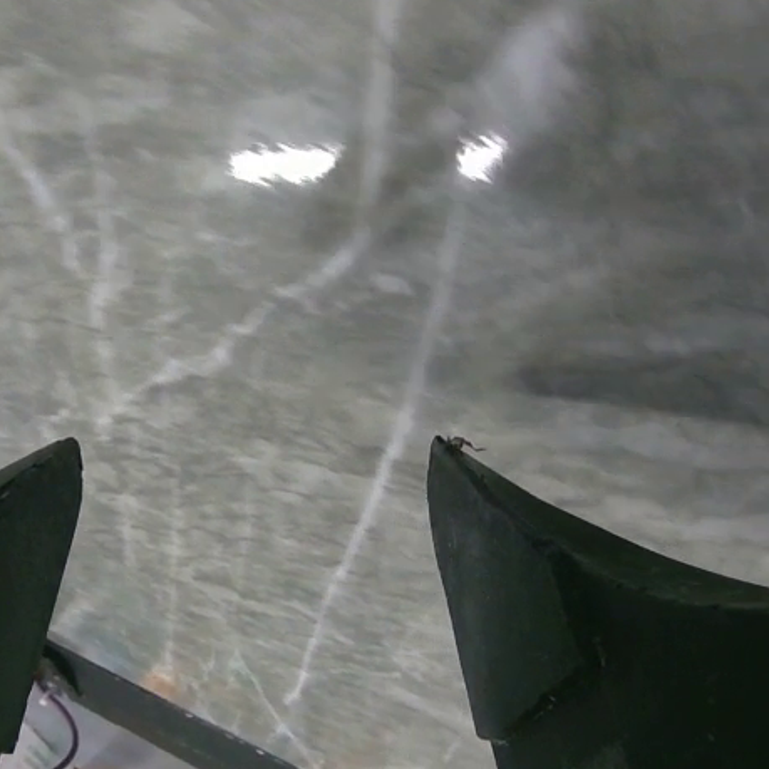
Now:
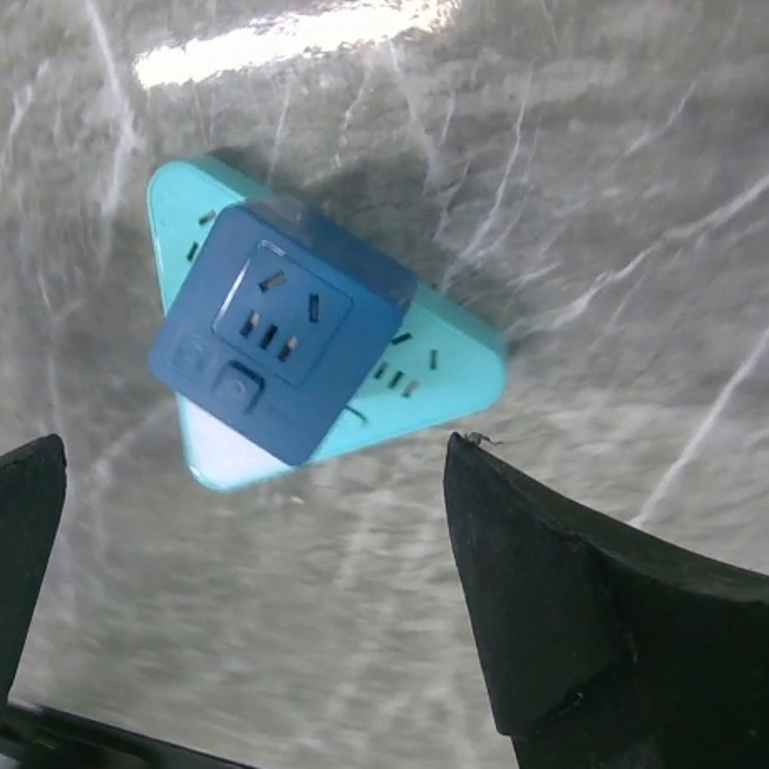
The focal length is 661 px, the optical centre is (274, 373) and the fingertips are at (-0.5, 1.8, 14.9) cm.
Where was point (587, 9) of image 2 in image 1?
[103, 8]
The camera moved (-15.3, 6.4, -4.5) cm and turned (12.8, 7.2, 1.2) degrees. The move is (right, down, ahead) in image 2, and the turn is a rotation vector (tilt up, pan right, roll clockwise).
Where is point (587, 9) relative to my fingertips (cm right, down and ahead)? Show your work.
Match in image 1: (103, 8)
Lens distortion: small
Corrected for the turn = (103, 8) rotated by (-12.8, -7.2, -1.2) degrees = (25, 176)
Shift in x = 25 - 587 = -562 px
Pixels from centre = 25 - 274 = -249 px
Depth = (focal length * move right - pixels from centre * move ahead) / shift = (661 * (-15.3) - (-249) * (-4.5)) / (-562) = (-10113.3 - 1120.5) / (-562) = -11233.8 / (-562) = 20.0 cm
Right of the camera ≈ 9.6 cm
Down from the camera ≈ -11.2 cm
From the fingertips = (right, down, depth) - fingertips = (9.6, -11.2, 20.0) - (-0.5, 1.8, 14.9) = (10.1, -13.0, 5.1) cm
Would closing now pinch that exact spot? no
